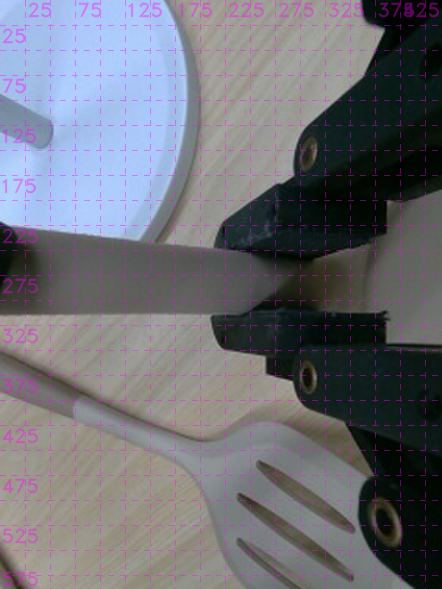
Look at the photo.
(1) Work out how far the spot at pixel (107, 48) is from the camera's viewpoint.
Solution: about 23.5cm
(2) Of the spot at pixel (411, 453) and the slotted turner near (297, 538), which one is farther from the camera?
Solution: the slotted turner near (297, 538)
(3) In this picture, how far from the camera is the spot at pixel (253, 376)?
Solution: about 20.0cm
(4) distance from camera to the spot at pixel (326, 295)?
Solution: about 9.6cm
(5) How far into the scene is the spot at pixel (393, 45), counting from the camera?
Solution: about 6.4cm
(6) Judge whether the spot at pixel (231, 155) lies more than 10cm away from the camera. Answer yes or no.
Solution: yes
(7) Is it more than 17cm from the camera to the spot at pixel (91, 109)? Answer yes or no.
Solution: yes
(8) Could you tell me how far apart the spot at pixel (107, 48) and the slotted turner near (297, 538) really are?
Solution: about 27.0cm
